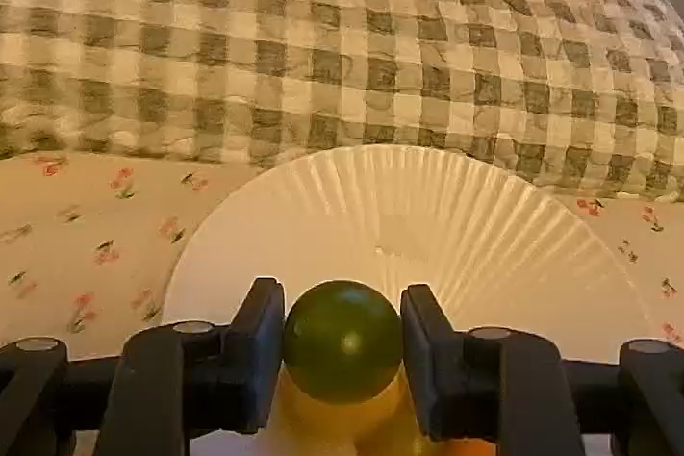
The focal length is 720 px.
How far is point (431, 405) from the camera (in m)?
0.104
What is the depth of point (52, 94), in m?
0.350
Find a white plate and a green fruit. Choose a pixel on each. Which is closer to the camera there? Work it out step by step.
White plate: at (380, 215), depth ≈ 34.2 cm
Green fruit: at (342, 338), depth ≈ 14.1 cm
Comparison: 14.1 < 34.2
Answer: green fruit
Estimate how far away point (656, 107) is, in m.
0.414
